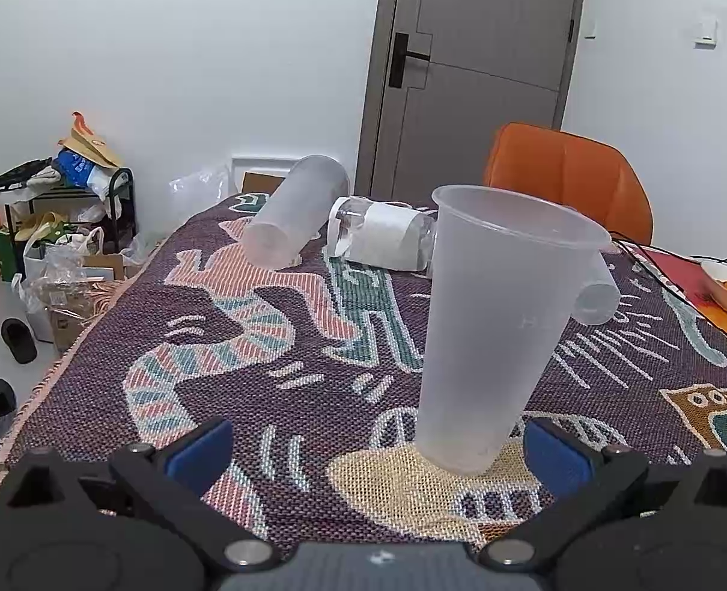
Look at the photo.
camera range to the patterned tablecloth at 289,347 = 33cm
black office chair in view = no
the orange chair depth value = 95cm
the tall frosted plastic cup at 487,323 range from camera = 19cm
